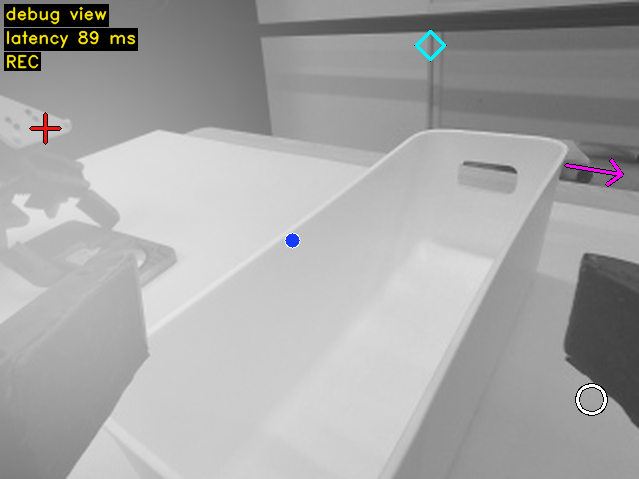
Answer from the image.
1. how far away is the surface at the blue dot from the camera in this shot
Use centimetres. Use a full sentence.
The estimated depth of the surface at the blue dot from the camera is 21.0 cm.
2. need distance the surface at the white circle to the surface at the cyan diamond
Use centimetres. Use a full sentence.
The estimated distance from the surface at the cyan diamond to the surface at the white circle is 143.8 cm.
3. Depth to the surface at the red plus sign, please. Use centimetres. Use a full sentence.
Seen from the camera, the surface at the red plus sign lies at a depth of 33.9 cm.
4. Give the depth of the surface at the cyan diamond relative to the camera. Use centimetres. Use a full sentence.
Relative to the camera, the surface at the cyan diamond sits at a depth of 143.7 cm.
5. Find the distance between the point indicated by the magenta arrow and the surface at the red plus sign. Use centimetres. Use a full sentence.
The estimated distance from the surface at the red plus sign to the point indicated by the magenta arrow is 204.7 cm.
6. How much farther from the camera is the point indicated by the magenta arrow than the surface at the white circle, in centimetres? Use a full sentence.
The offset in depth of the point indicated by the magenta arrow relative to the surface at the white circle is 155.2 cm.
